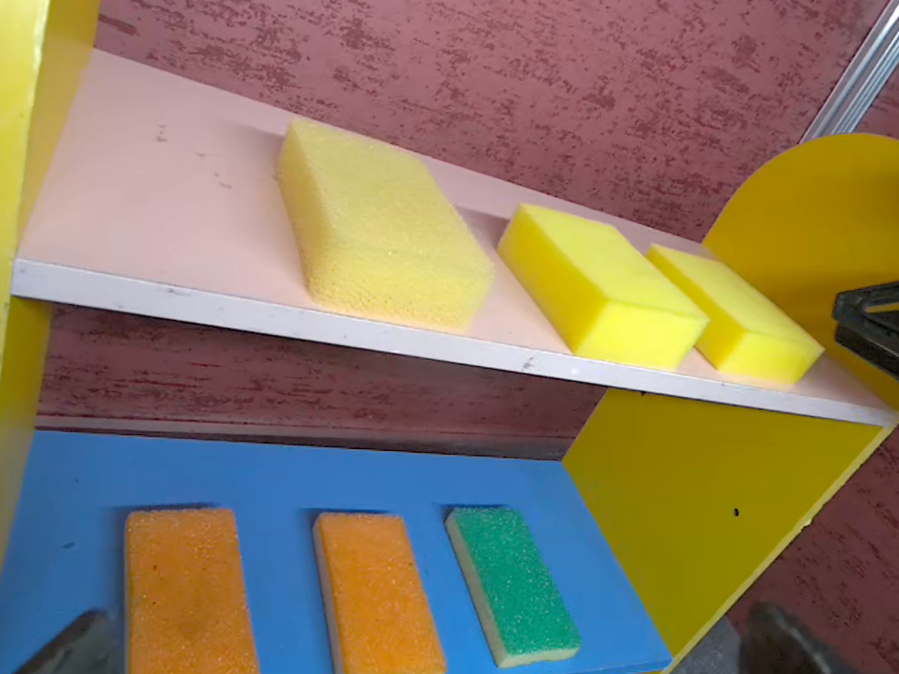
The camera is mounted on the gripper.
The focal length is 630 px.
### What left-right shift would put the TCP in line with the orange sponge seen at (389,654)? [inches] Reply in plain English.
That's 0.9 inches left.

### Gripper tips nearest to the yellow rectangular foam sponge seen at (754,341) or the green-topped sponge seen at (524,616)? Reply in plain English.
My pick is the yellow rectangular foam sponge.

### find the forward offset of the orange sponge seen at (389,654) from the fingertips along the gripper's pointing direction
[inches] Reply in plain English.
7.8 inches in the pointing direction.

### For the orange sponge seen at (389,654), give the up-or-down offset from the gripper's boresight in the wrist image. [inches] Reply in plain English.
11.5 inches down in the wrist view.

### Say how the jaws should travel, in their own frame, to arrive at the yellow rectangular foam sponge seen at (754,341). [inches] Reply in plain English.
The gripper should go 6.9 inches right, 3.4 inches down and 8.6 inches forward.

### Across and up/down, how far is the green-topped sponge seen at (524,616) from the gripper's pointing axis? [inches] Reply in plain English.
To center the green-topped sponge seen at (524,616) on the tool axis, the gripper moves 3.0 inches right and 13.1 inches down.

